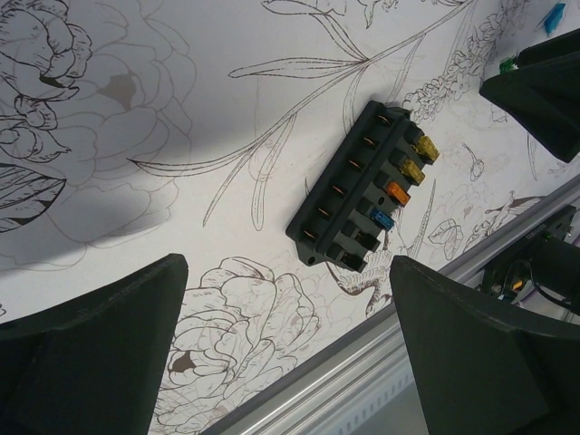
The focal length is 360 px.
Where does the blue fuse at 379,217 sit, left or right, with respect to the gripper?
Right!
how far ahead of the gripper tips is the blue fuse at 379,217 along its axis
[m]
0.045 metres ahead.
